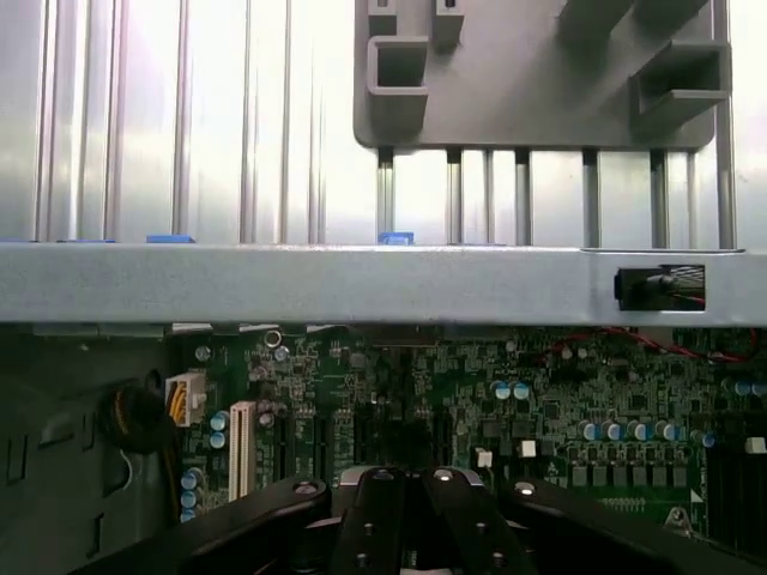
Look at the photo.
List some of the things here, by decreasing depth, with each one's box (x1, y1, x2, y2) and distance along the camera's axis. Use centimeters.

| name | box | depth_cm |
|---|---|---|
| gray plastic tray | [355, 0, 731, 150] | 27.2 |
| green circuit board | [181, 327, 762, 533] | 24.6 |

